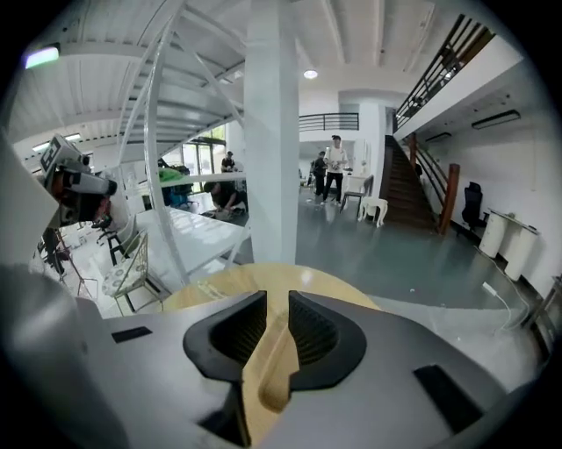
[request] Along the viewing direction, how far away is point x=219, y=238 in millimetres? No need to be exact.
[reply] approx. 820 millimetres
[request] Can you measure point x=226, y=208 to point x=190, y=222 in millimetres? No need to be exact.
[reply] approx. 1166 millimetres
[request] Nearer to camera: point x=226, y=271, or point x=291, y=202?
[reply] point x=226, y=271
